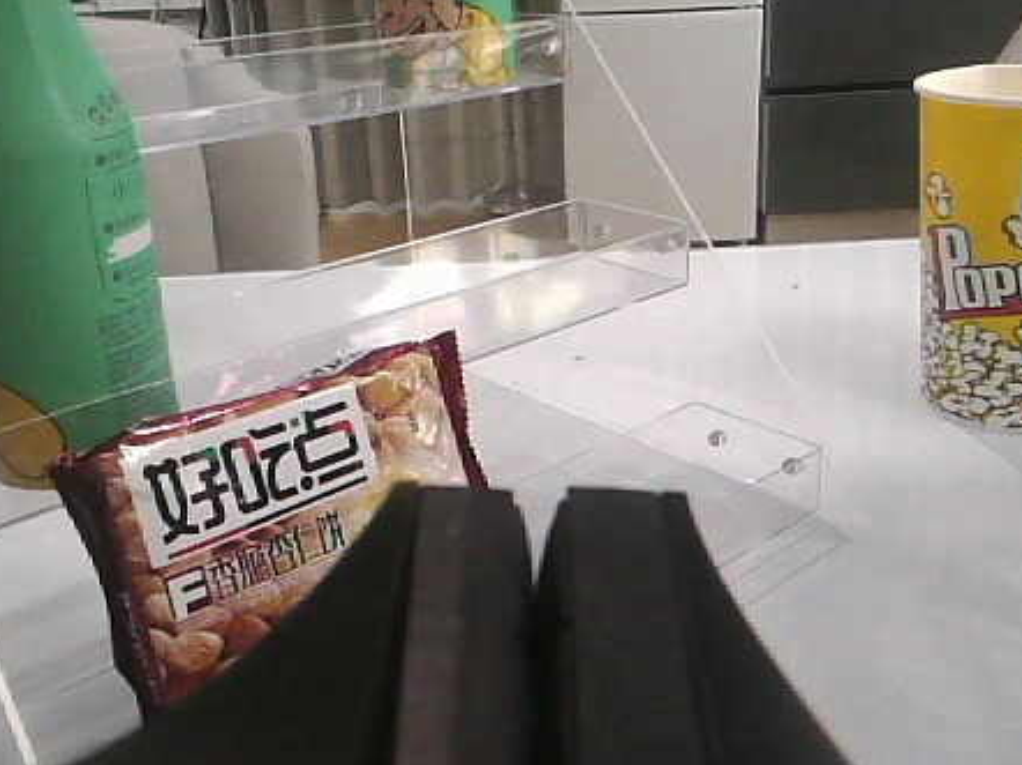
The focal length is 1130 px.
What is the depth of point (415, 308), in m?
0.442
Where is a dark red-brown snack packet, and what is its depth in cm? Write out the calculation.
Pixel: (211, 514)
Endpoints: (103, 582), (475, 457)
Apparent size = √((475 - 103)² + (582 - 457)²) = 392 px
True size ≈ 13.3 cm
Depth = focal length · true size / apparent size = 1130 · 13.3 / 392 = 38.3 cm
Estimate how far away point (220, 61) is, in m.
0.447
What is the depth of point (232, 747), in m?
0.070
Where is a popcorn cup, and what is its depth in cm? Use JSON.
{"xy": [997, 345], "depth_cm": 58.9}
